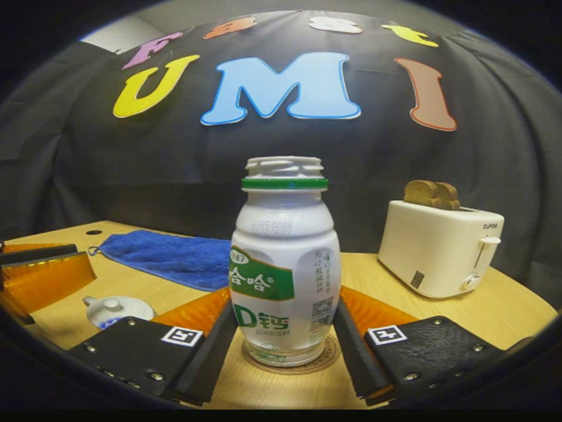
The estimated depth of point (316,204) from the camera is 9.6 centimeters.
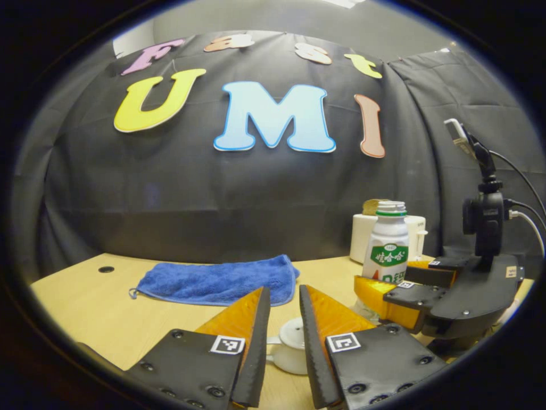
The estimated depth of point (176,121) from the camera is 52.6 centimeters.
